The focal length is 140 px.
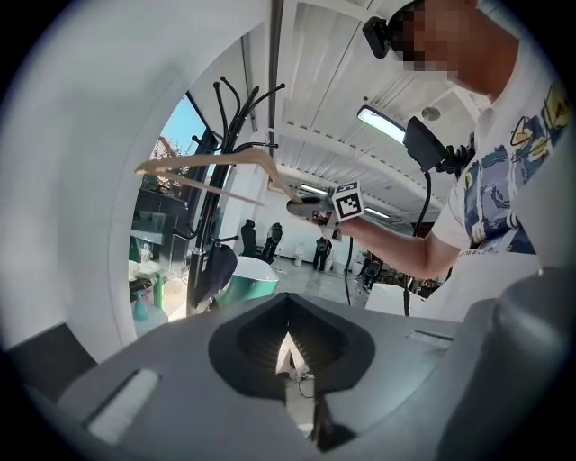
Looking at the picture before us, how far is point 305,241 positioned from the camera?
4.62 metres

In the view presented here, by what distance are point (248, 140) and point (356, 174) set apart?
250.8 centimetres

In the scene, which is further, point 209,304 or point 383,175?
point 383,175

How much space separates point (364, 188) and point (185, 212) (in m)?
4.09

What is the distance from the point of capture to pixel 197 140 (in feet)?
1.26

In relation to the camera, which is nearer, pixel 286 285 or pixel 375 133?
pixel 375 133

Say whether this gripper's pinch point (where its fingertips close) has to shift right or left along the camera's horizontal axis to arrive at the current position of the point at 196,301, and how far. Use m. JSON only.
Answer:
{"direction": "left", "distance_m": 0.353}

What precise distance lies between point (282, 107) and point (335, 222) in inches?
79.85

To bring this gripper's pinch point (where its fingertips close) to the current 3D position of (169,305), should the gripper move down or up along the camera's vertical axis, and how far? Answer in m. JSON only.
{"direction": "down", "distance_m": 0.459}

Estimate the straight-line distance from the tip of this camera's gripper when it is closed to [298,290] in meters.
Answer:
2.75

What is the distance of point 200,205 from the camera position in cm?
117.1

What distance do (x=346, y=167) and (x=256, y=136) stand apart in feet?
6.69

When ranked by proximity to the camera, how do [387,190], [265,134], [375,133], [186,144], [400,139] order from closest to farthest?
[186,144]
[400,139]
[375,133]
[265,134]
[387,190]

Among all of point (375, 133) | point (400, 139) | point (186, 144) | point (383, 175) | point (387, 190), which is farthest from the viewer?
point (387, 190)

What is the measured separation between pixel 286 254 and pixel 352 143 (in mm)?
3704

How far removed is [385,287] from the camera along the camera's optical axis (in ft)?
6.14

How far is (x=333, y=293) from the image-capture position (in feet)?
9.06

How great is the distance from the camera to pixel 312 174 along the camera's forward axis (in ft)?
12.16

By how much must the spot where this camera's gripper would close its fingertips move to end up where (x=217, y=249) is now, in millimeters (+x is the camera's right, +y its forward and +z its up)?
(-269, 359, -25)

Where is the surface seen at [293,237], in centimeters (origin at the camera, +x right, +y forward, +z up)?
(19.8, 459.2, -28.6)

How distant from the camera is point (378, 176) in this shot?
2.68m

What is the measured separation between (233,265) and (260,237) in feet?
12.67

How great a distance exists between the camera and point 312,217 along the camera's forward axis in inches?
13.63

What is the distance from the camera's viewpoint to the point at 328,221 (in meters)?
0.33

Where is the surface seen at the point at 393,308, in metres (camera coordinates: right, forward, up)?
(1.637, 1.618, -1.235)

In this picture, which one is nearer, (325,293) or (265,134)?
(265,134)

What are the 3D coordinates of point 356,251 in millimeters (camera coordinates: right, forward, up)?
(2525, 4652, -839)
